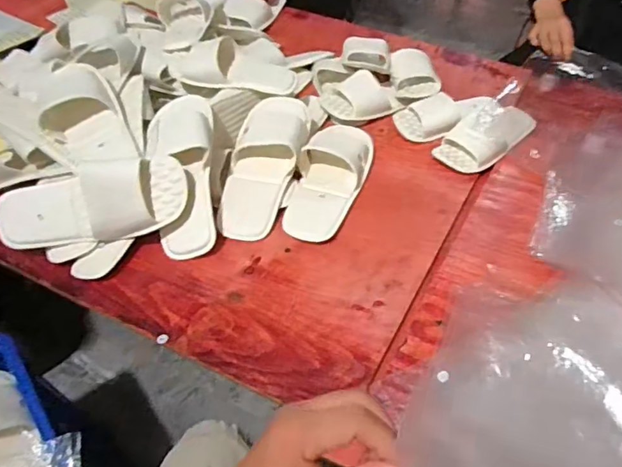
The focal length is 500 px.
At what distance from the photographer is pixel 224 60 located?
3.161ft

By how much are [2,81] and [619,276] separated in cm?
119.9

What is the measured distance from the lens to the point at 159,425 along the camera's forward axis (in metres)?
1.178

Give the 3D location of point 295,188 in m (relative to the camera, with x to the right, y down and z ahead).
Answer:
(-0.024, -0.077, 0.889)

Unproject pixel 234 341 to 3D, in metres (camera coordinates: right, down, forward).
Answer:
(-0.104, 0.152, 0.716)

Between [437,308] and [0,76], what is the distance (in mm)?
994

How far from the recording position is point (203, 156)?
0.829m

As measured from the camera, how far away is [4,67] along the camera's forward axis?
3.684 ft

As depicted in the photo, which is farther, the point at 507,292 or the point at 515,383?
the point at 507,292

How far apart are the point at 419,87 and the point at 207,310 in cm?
62.6

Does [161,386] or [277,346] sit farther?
[161,386]

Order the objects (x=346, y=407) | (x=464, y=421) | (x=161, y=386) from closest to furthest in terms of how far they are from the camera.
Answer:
(x=346, y=407), (x=464, y=421), (x=161, y=386)

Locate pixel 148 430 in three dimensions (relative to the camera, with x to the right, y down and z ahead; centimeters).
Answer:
(-36.1, 44.9, 117.6)

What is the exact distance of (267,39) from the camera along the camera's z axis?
1114 millimetres

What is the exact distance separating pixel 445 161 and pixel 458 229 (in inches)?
6.53

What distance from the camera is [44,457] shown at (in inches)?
27.76

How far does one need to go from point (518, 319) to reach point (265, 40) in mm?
789

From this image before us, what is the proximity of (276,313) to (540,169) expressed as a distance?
54.1 centimetres

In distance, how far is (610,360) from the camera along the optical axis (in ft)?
2.032

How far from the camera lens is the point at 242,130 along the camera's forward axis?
915mm

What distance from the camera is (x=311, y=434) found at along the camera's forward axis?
1.006 ft

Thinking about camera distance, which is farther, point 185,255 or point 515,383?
point 185,255

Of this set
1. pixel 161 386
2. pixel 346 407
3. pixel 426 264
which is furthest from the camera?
pixel 161 386
